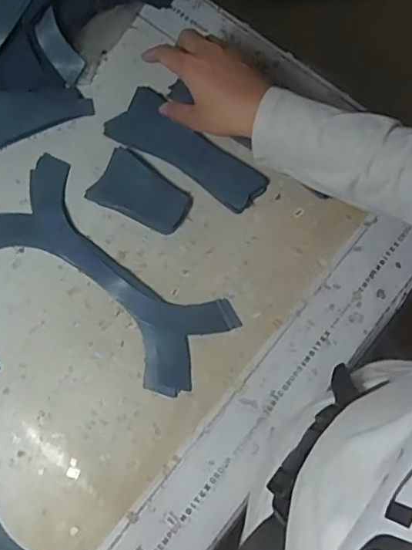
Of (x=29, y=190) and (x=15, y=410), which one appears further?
(x=29, y=190)

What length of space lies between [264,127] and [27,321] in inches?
10.66

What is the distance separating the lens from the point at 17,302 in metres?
0.51

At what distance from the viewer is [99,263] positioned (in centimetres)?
51.0

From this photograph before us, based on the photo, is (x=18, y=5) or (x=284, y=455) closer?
(x=284, y=455)

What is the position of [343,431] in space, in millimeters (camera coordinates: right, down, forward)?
(82, 93, 340)

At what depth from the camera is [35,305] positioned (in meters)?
0.51

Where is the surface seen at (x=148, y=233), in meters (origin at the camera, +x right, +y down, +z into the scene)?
(-0.056, -0.040, 0.530)

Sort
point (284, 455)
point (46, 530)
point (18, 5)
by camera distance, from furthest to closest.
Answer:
point (18, 5) → point (46, 530) → point (284, 455)

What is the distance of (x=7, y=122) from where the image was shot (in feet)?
1.80

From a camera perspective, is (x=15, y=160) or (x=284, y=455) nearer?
(x=284, y=455)

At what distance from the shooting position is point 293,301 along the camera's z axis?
51.8cm

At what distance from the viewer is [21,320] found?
0.50 metres

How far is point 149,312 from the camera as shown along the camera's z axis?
19.73 inches

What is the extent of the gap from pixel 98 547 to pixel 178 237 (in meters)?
0.27

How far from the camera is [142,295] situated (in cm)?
50.4

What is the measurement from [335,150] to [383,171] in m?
0.04

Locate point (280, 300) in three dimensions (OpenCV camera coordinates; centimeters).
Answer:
(6.9, 2.3, 51.8)

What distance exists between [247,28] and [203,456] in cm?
44.1

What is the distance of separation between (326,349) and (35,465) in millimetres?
270

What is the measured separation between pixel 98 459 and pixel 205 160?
0.954ft

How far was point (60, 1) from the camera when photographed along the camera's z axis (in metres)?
0.54

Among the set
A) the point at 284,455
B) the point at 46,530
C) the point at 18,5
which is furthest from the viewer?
the point at 18,5
